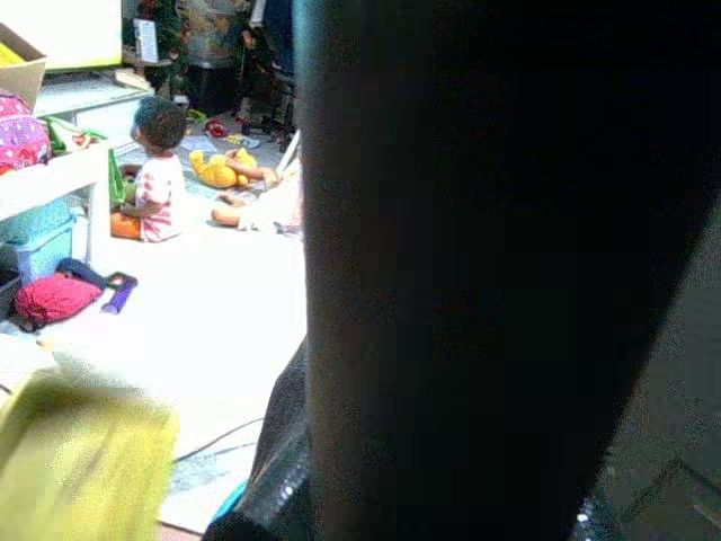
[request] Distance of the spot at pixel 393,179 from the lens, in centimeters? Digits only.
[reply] 6.3
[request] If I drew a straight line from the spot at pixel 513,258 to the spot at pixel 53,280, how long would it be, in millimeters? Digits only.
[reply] 1367
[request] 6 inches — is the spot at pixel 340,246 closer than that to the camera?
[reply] Yes
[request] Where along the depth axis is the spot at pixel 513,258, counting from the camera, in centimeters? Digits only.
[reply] 6.4
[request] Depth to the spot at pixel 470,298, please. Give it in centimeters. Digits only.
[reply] 6.5
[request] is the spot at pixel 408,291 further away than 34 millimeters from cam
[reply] Yes
